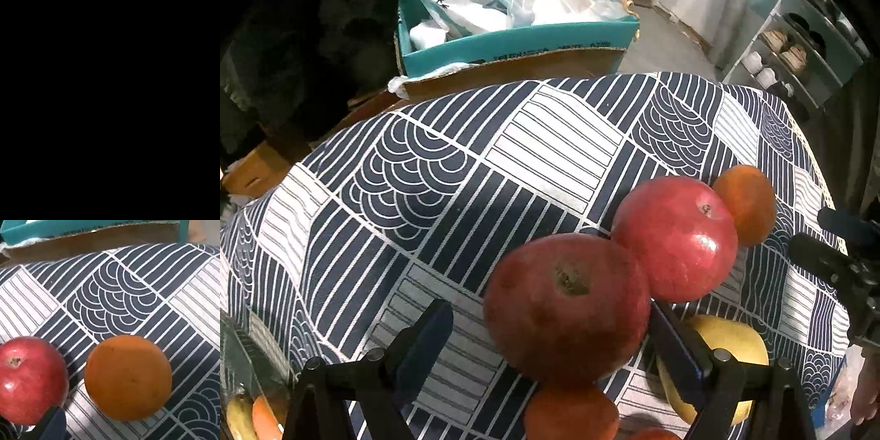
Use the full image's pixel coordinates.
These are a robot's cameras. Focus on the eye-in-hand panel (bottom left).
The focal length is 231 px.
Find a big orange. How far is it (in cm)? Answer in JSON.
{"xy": [128, 377], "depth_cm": 14.8}
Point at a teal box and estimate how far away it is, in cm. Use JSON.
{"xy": [93, 221], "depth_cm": 33.8}
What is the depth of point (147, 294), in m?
0.215
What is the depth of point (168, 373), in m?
0.157
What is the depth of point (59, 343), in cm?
21.2
